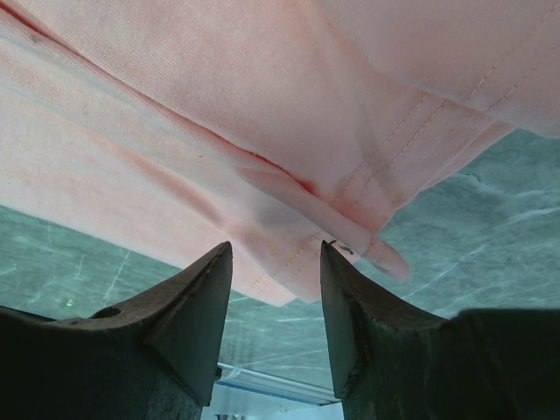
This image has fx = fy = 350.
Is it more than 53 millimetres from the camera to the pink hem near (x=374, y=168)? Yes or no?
yes
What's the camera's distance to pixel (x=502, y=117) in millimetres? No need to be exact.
approx. 87 millimetres
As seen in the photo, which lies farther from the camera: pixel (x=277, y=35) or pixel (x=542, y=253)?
pixel (x=542, y=253)
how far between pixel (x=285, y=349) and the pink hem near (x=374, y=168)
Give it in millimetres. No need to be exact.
approx. 251 millimetres
